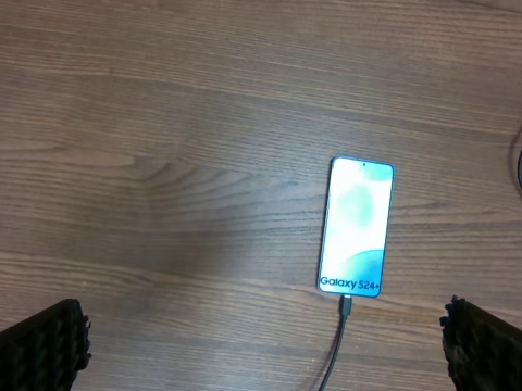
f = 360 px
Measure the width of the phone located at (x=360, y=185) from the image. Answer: Somewhere near 7.4 cm.
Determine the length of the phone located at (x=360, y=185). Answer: I make the phone located at (x=360, y=185) about 15.8 cm.
